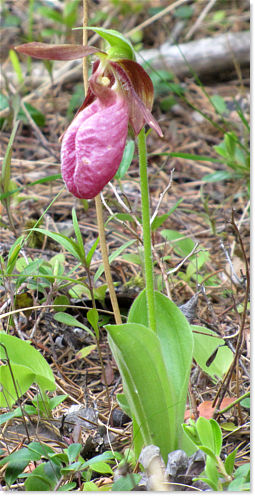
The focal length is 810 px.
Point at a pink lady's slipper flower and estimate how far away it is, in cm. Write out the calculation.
Pixel: (100, 117)
Endpoints: (96, 195), (112, 31)
Size in the image = √((112 − 96)² + (195 − 31)²) = 165 px
Physical size ≈ 9.7 cm
Distance = focal length × physical size ÷ size in the image = 810 × 9.7 ÷ 165 = 47.6 cm
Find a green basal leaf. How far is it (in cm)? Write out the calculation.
Pixel: (170, 344)
Endpoints: (156, 292), (180, 442)
Size in the image = √((180 − 156)² + (442 − 292)²) = 152 px
Physical size ≈ 9.9 cm
Distance = focal length × physical size ÷ size in the image = 810 × 9.9 ÷ 152 = 52.8 cm
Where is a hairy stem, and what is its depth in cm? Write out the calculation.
Pixel: (146, 230)
Endpoints: (142, 130), (154, 330)
Size in the image = √((154 − 142)² + (330 − 130)²) = 200 px
Physical size ≈ 12.6 cm
Distance = focal length × physical size ÷ size in the image = 810 × 12.6 ÷ 200 = 51.0 cm
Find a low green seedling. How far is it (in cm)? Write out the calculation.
Pixel: (213, 454)
Endpoints: (198, 419), (229, 489)
Size in the image = √((229 − 198)² + (489 − 419)²) = 77 px
Physical size ≈ 4.6 cm
Distance = focal length × physical size ÷ size in the image = 810 × 4.6 ÷ 77 = 48.4 cm
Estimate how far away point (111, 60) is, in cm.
48.0
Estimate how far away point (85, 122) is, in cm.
47.3
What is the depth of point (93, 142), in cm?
46.5
